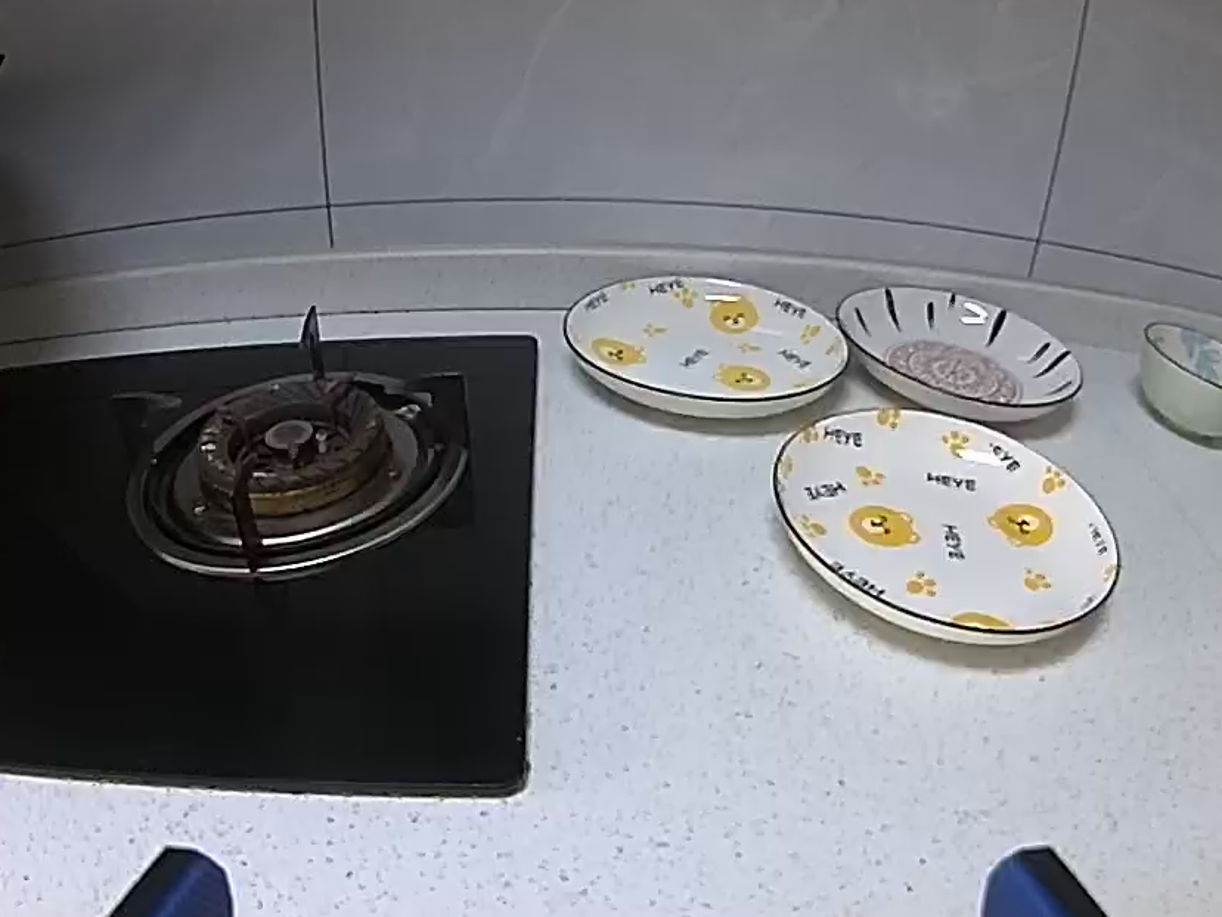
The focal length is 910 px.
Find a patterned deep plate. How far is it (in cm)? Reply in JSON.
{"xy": [958, 353], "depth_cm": 65.8}
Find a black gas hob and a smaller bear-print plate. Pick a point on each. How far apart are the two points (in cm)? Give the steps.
Black gas hob: at (106, 538), depth ≈ 44.6 cm
Smaller bear-print plate: at (706, 346), depth ≈ 63.2 cm
Offset across the image ≈ 37.6 cm
Depth offset = 63.2 − 44.6 = 18.6 cm
Total distance = √(offset across the image² + depth offset²) = √(37.6² + 18.6²) = 41.9 cm
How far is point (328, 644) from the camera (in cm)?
39.7
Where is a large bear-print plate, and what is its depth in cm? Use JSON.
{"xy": [946, 526], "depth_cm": 48.1}
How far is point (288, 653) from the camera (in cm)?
39.0
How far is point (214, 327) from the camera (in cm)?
65.3
